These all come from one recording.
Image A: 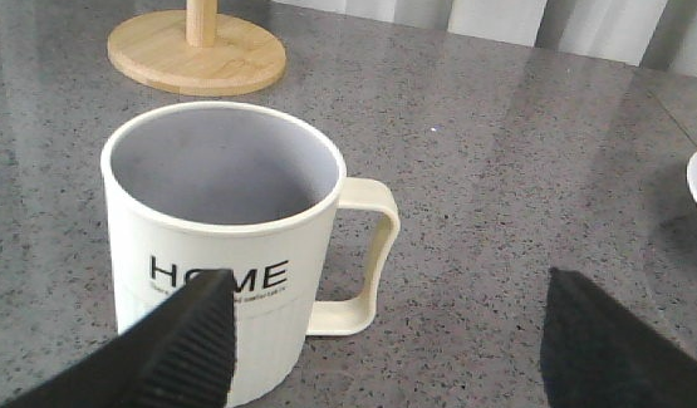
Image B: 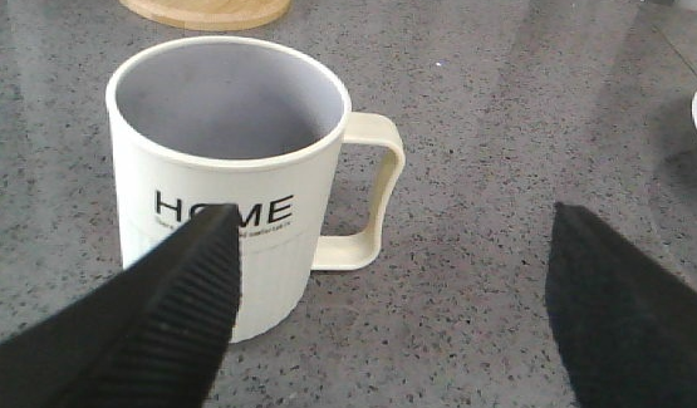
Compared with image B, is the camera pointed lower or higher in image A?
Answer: higher
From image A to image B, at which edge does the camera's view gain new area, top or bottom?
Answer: bottom
